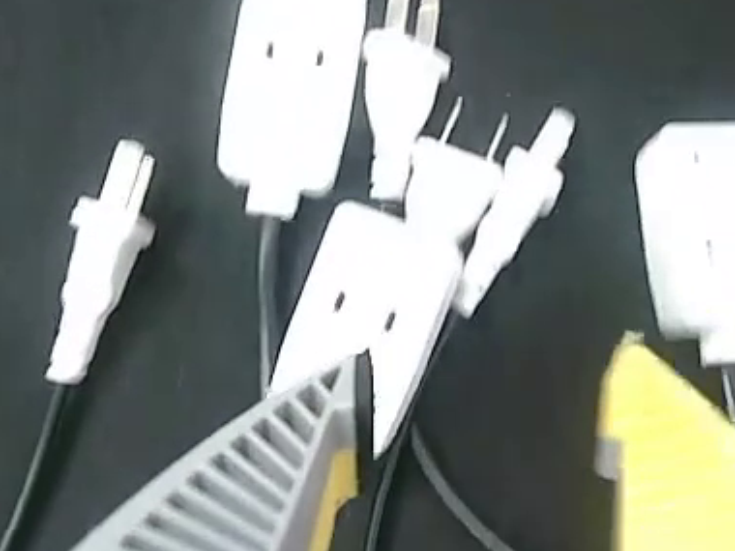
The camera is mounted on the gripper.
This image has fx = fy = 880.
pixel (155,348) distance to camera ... 0.210m
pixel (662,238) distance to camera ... 0.215m
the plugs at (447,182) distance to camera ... 0.209m
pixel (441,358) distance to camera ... 0.213m
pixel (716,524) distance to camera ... 0.093m
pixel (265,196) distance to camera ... 0.210m
